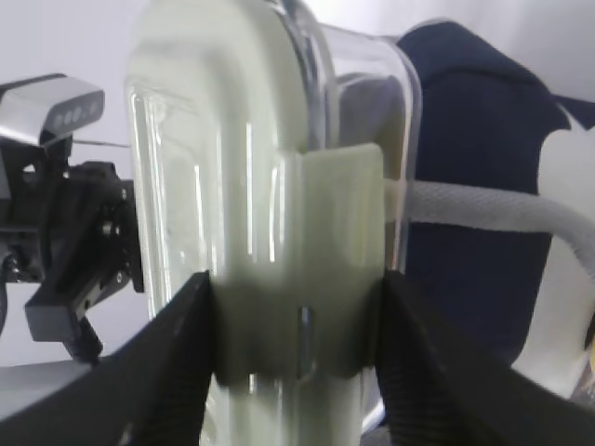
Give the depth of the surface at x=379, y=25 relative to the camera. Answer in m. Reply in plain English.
From the lens, the surface at x=379, y=25 is about 0.521 metres away.
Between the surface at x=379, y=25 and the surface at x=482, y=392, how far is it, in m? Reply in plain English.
The straight-line distance between the surface at x=482, y=392 and the surface at x=379, y=25 is 0.514 metres.
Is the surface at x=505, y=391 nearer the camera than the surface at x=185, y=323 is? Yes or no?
yes
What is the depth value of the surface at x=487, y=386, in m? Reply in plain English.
The camera sees the surface at x=487, y=386 at a depth of 0.069 metres.
